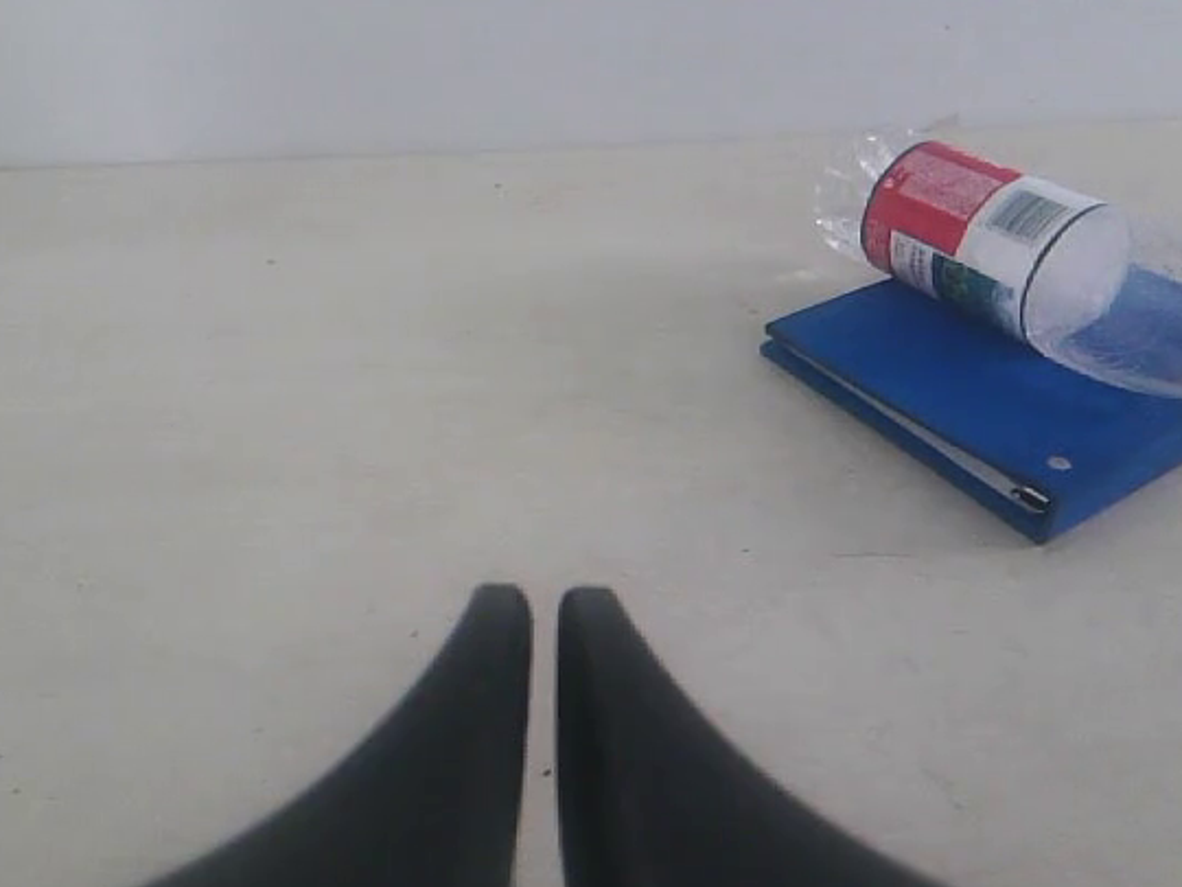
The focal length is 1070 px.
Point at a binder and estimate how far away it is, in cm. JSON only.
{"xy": [959, 386], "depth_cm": 41.0}
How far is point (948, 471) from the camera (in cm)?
39.3
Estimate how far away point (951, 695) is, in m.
0.320
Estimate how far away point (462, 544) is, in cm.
36.7
